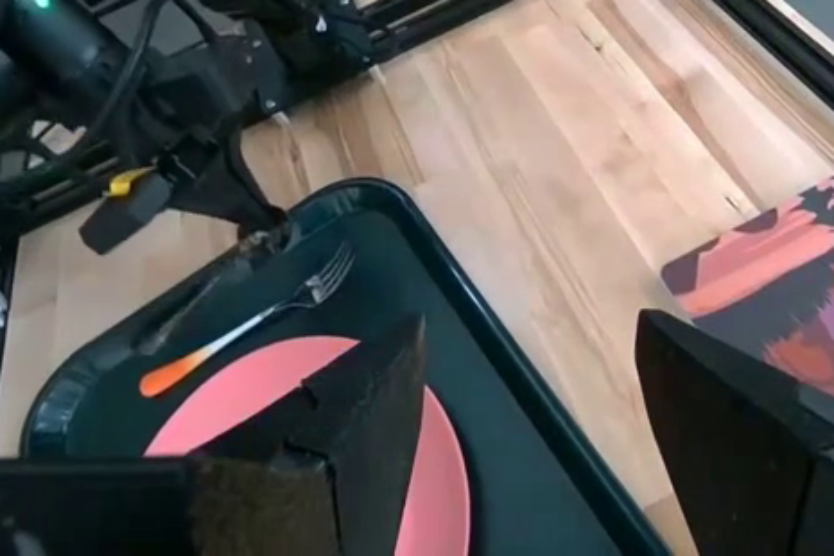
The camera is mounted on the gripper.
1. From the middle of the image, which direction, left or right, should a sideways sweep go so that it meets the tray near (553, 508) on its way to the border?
right
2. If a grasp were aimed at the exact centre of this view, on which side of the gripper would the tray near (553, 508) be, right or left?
right
